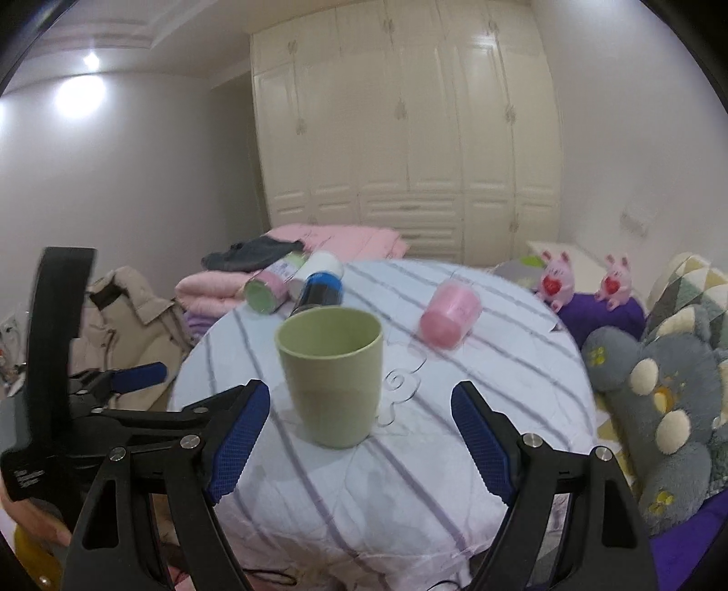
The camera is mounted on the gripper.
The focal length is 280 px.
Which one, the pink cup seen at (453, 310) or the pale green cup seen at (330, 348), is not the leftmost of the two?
The pink cup.

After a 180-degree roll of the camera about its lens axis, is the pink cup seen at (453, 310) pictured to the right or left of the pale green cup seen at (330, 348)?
Left.

